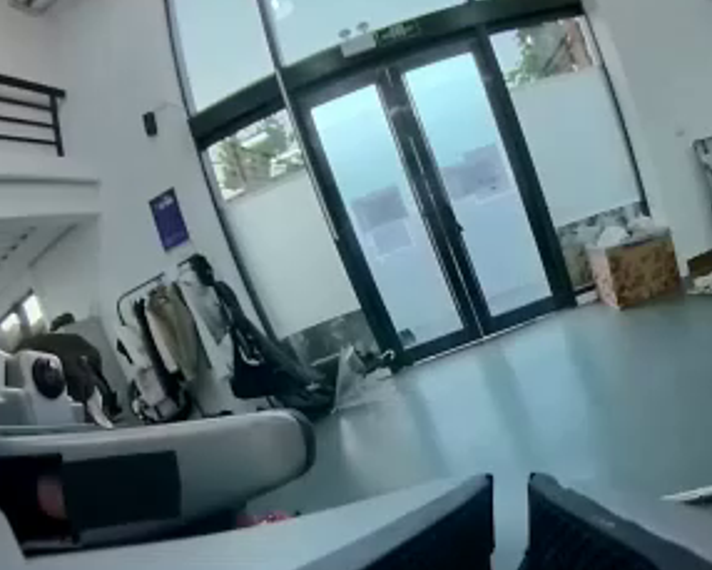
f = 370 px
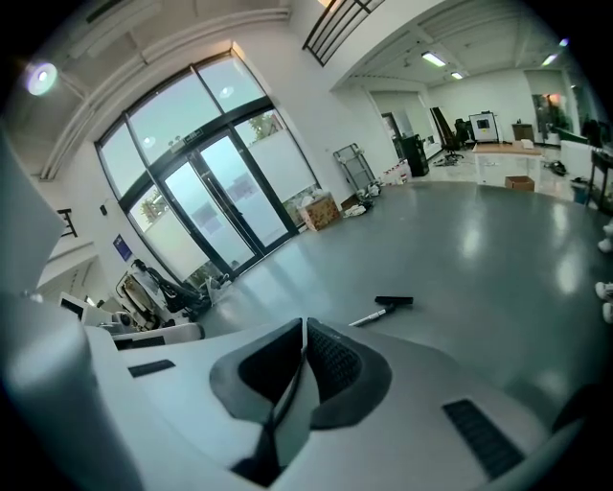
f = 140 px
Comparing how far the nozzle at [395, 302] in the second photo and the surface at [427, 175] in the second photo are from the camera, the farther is the surface at [427, 175] in the second photo.
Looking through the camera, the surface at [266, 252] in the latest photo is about 2.80 metres away.
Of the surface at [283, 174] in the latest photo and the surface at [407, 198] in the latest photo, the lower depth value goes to the surface at [407, 198] in the latest photo.
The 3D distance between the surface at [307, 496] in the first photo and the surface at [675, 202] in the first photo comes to 3.26 metres.
